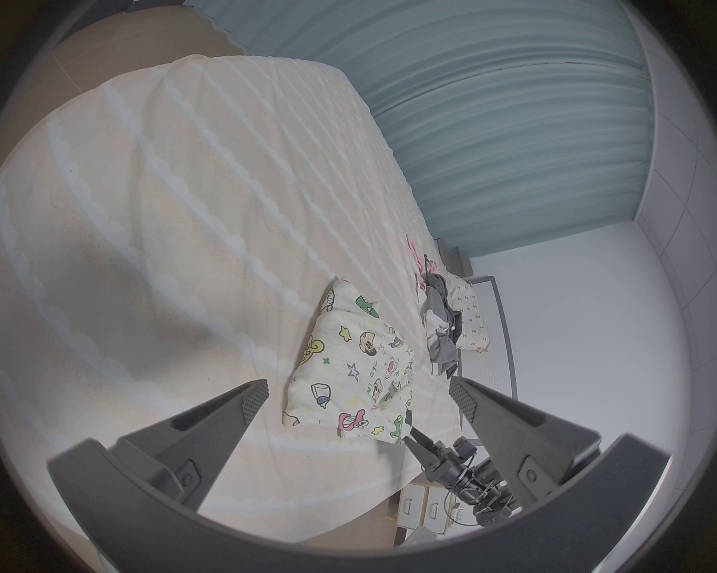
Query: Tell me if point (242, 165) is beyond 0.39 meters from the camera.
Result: Nope.
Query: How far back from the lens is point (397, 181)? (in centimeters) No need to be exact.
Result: The camera is 88 centimeters from point (397, 181).
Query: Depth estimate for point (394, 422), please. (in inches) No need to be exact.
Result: I'd say 11 inches.
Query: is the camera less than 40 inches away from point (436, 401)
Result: Yep.
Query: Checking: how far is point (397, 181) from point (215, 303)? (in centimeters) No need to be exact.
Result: I'd say 96 centimeters.
